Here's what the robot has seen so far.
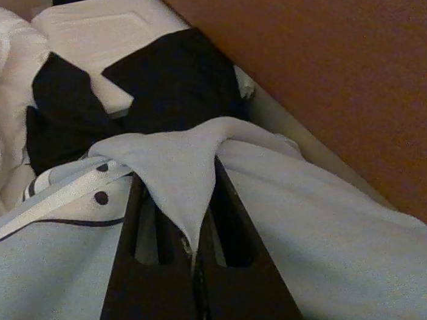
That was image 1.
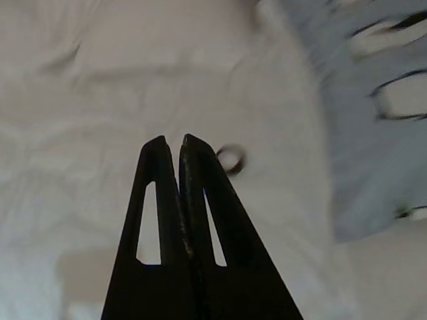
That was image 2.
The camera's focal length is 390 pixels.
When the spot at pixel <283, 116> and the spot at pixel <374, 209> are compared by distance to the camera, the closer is the spot at pixel <374, 209>.
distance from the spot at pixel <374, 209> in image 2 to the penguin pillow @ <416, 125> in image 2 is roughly 106 millimetres
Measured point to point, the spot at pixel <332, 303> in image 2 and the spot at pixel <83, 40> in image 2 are 767 millimetres apart.
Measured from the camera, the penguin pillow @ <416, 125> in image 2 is 489 millimetres away.
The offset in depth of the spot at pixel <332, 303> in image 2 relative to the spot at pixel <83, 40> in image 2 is -351 millimetres.
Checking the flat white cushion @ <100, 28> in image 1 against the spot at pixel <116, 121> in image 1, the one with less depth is the spot at pixel <116, 121> in image 1.
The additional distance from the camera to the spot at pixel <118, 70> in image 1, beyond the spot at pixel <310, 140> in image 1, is 225 millimetres.
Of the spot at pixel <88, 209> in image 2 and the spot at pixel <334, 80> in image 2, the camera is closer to the spot at pixel <334, 80> in image 2.
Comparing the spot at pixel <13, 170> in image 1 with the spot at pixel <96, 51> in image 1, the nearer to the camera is the spot at pixel <13, 170> in image 1.
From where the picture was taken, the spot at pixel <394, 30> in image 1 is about 497 millimetres away.
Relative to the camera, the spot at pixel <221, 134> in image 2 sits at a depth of 798 millimetres.
